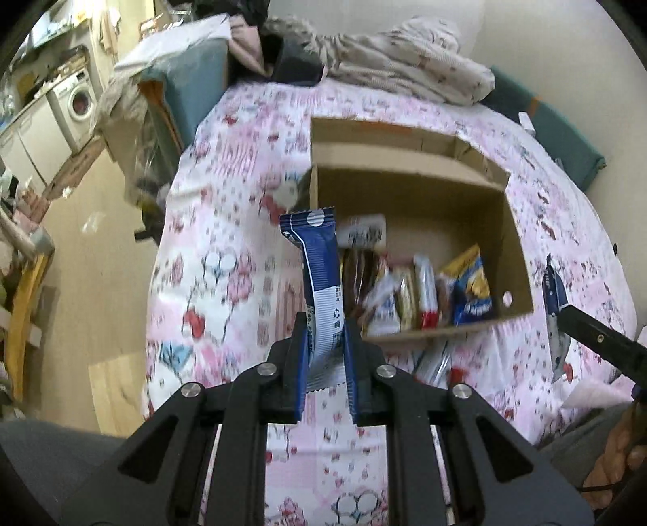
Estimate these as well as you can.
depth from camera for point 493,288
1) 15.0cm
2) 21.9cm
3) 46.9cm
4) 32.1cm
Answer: 4
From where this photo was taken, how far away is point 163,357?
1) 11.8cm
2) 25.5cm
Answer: 2
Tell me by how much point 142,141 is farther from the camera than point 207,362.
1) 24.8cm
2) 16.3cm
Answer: 1
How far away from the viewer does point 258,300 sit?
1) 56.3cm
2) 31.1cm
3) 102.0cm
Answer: 2
